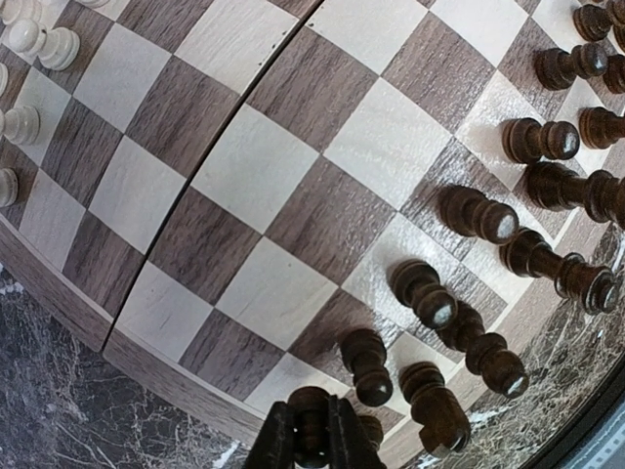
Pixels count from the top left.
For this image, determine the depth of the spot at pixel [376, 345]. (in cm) 10.4 cm
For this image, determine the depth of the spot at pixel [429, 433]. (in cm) 8.8 cm
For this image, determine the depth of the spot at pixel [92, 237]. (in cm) 10.5 cm
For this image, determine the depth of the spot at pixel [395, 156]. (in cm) 9.8 cm
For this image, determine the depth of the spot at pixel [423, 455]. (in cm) 15.8 cm
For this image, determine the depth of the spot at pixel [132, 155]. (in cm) 9.8 cm
